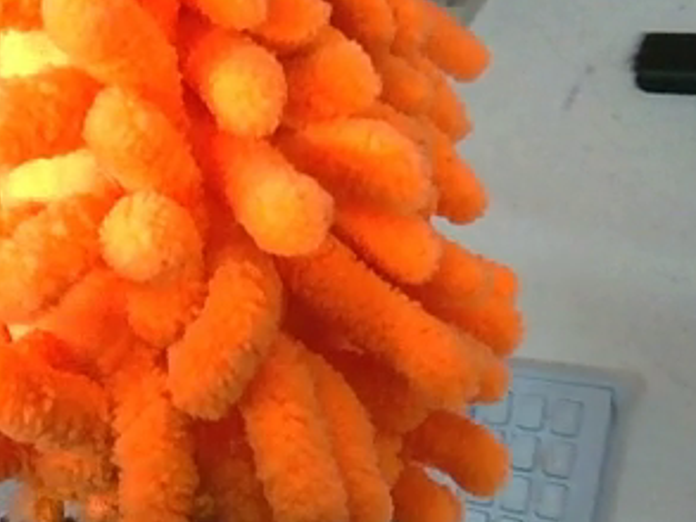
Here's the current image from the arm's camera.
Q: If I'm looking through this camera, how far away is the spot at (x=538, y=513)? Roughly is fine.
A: approx. 29 cm
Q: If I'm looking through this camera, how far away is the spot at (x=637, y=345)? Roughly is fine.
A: approx. 31 cm
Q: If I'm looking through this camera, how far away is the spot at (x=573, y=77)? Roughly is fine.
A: approx. 35 cm
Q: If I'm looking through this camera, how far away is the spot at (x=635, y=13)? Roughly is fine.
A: approx. 35 cm
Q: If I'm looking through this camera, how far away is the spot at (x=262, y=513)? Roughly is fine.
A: approx. 8 cm
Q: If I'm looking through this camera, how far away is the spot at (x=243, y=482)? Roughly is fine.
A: approx. 8 cm
